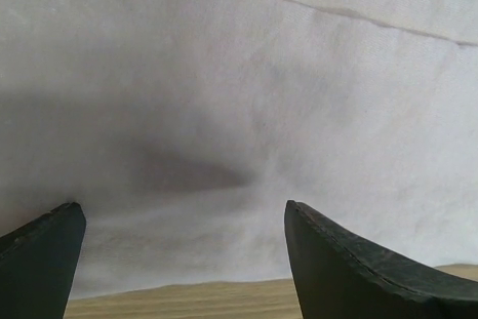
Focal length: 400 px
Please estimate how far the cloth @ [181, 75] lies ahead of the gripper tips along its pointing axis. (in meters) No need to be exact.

0.03 meters.

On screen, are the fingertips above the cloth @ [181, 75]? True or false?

False.

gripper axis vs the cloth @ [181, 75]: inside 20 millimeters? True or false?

false

